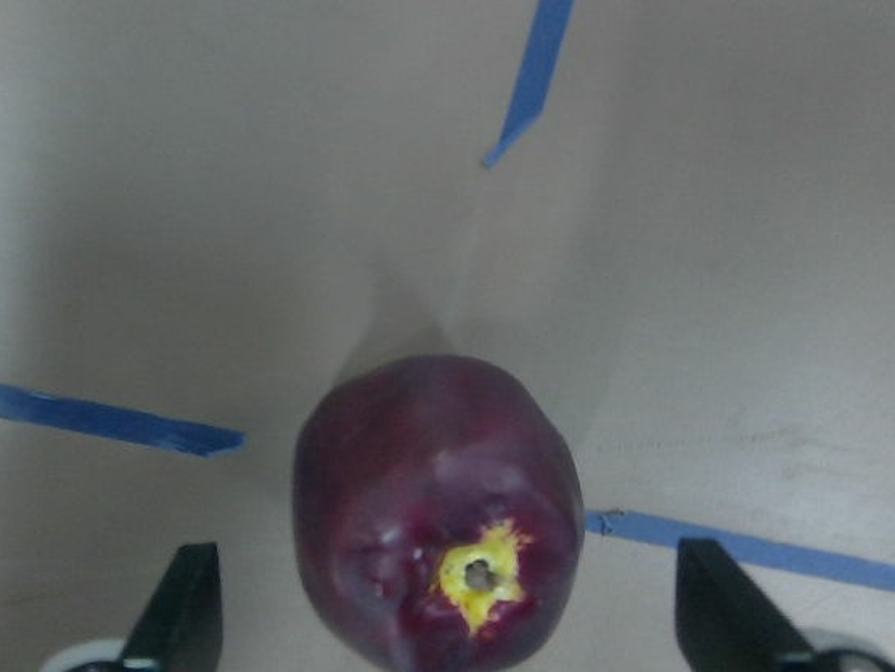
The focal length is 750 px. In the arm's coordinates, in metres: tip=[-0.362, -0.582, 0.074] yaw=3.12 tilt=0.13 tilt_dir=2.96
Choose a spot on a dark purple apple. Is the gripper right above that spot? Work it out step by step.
Dark purple apple: at (439, 510)
Going straight down, the gripper lands at: (443, 556)
Error right in the picture ≈ 0.000 m
Error up in the picture ≈ 0.010 m
Picture right, in the arm's axes = (cos(yaw), sin(yaw)) = (cos(3.12), sin(3.12)) = (-1.000, 0.022)
Picture up, in the arm's axes = (-sin(yaw), cos(yaw)) = (-0.022, -1.000)
Move = error right × picture right + error up × picture up = 0.000 × (-1.000, 0.022) + 0.010 × (-0.022, -1.000) = (0.000, -0.010) m
Goal = tip + move = (-0.362, -0.582) + (0.000, -0.010) = (-0.362, -0.592) m
Length of the move = √(0.000² + (-0.010)²) = 0.010 m
Lined up (within 0.02 m)? 0.010 < 0.02, so yes
